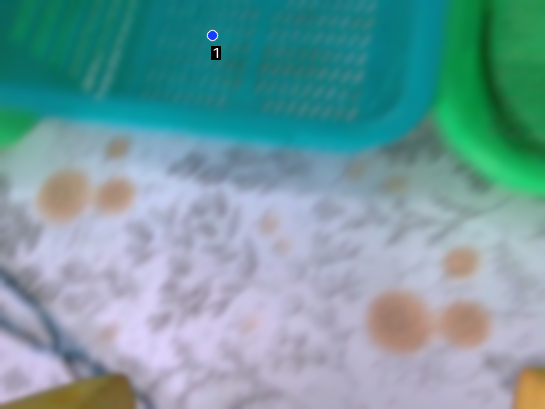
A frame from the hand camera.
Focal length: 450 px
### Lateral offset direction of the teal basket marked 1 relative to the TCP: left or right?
My answer: left.

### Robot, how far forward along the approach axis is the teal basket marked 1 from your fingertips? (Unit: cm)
Something like 31.4 centimetres.

